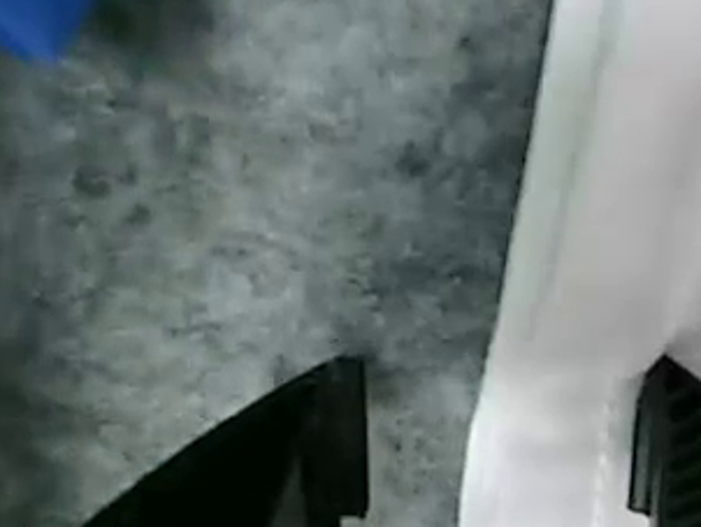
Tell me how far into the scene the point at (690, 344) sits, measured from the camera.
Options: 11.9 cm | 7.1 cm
11.9 cm
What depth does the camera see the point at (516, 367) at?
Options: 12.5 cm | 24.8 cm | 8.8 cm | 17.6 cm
12.5 cm
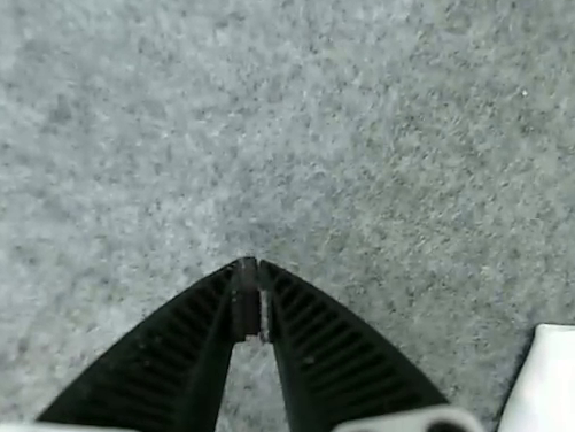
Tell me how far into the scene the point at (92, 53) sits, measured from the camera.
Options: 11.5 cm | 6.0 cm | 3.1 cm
11.5 cm
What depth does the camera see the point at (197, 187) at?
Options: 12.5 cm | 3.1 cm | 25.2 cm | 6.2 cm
12.5 cm
